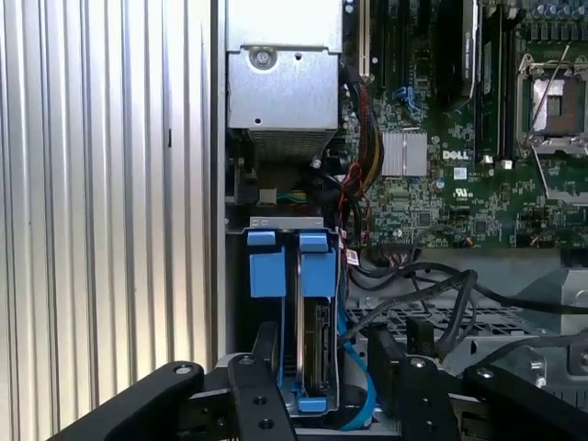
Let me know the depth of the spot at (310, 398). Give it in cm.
The camera is 22.1cm from the spot at (310, 398).
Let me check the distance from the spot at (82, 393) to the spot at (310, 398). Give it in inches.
Estimated: 10.6in.
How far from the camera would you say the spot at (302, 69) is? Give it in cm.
The camera is 20.5cm from the spot at (302, 69).
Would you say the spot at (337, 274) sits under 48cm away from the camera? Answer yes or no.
yes
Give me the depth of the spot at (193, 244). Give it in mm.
The spot at (193, 244) sits about 367mm away.
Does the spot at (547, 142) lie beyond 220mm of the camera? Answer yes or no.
yes
